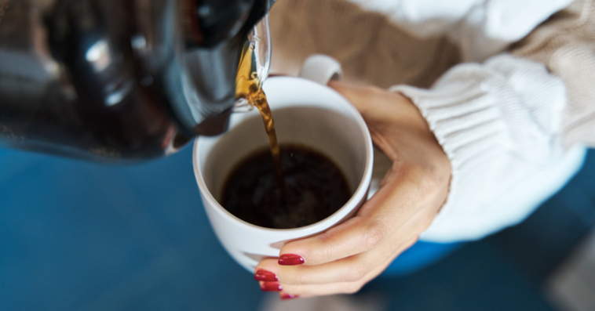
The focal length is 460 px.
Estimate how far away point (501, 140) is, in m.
0.28
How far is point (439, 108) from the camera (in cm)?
28.7
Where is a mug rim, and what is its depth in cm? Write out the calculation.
Position in the image: (315, 226)
Edge pixels: (205, 207), (371, 147)
Span in the image = √((371 − 205)² + (207 − 147)²) = 177 px
True span ≈ 8.2 cm
Distance from the camera = focal length × true span / span in the image = 460 × 8.2 / 177 = 21.3 cm
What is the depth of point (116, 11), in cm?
15.1
